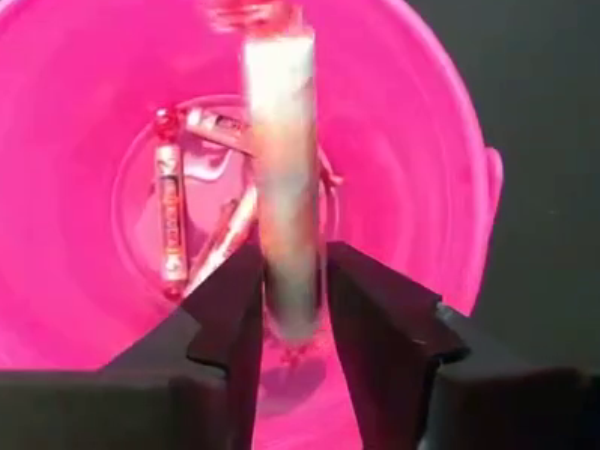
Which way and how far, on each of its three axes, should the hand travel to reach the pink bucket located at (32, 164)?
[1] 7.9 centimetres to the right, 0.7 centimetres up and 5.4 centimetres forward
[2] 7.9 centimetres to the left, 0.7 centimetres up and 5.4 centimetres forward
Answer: 2
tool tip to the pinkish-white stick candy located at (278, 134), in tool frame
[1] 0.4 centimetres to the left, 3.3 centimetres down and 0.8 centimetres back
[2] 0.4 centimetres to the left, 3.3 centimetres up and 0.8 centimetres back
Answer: 2
